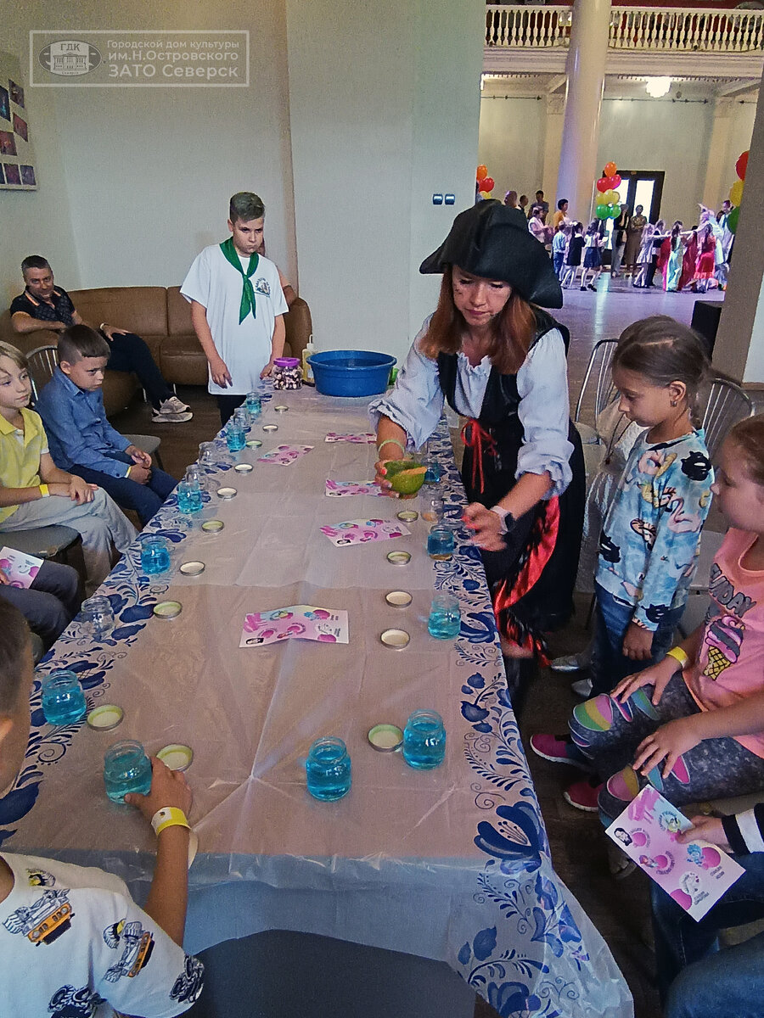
Give your best guess for how wide the boy in white t-shirt at (238, 305) is. 40 centimeters
Can you tell me whether the girl in blue patterned jacket at (645, 519) or the boy in white t-shirt at (238, 305) is closer to the camera? the girl in blue patterned jacket
Report the longest visible dimension of the girl in blue patterned jacket at (645, 519). 114 centimeters
